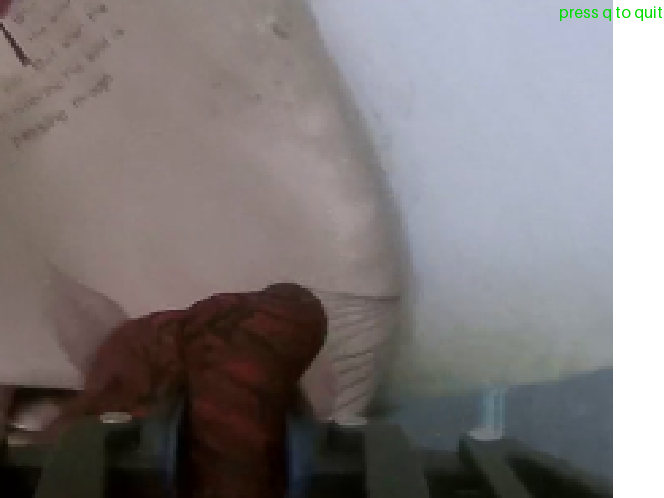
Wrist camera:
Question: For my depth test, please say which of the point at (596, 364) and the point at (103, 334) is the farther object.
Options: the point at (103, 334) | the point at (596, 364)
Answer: the point at (103, 334)

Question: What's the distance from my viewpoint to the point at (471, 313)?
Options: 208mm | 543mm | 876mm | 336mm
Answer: 336mm

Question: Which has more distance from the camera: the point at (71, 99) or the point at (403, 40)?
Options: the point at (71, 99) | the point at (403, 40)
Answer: the point at (71, 99)

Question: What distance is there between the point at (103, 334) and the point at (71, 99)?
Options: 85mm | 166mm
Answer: 166mm

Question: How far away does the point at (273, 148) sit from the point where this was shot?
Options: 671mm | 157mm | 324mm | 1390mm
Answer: 324mm

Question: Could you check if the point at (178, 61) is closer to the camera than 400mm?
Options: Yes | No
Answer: Yes

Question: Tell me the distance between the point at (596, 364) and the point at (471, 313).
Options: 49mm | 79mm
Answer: 79mm

